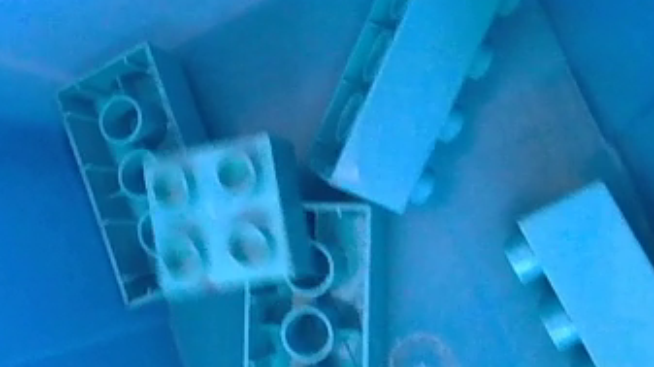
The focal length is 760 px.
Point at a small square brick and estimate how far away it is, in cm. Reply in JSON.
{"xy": [220, 212], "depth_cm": 17.0}
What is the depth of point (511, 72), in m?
0.19
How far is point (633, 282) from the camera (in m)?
0.15
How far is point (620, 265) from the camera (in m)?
0.15
